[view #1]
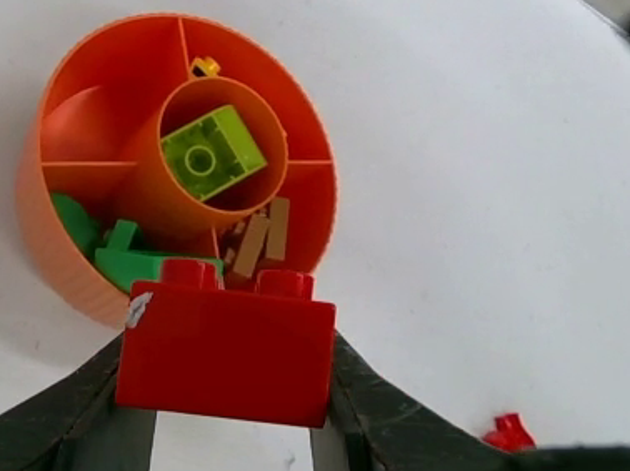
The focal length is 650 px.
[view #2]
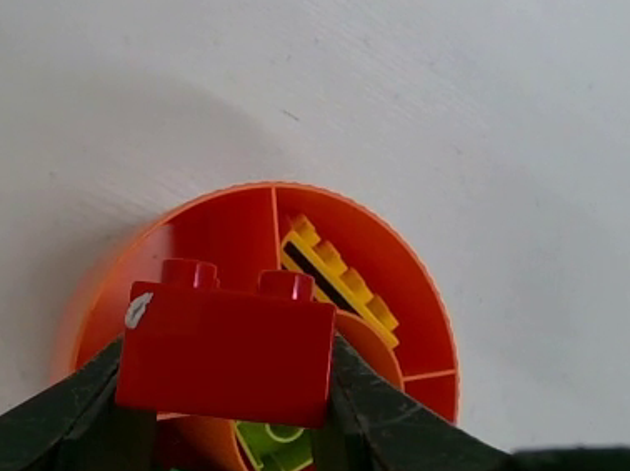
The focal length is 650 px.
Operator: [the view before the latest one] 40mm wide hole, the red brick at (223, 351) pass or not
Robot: Yep.
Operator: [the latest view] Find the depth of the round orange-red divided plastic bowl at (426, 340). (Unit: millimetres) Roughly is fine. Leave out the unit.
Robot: 259
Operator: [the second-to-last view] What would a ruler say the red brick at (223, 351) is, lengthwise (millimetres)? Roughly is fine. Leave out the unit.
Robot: 34
